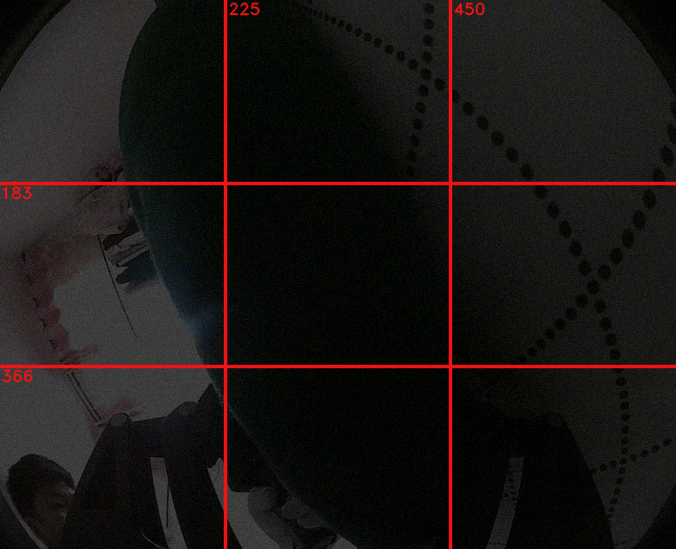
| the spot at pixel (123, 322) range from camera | 1651 mm |
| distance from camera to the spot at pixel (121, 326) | 1652 mm |
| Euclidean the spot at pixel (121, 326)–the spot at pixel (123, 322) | 51 mm |
